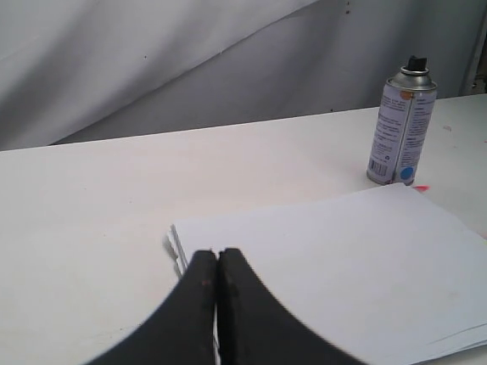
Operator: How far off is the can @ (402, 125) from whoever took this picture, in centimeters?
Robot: 53 cm
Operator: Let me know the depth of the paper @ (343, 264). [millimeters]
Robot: 420 mm
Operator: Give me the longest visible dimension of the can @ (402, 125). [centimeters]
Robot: 16 cm
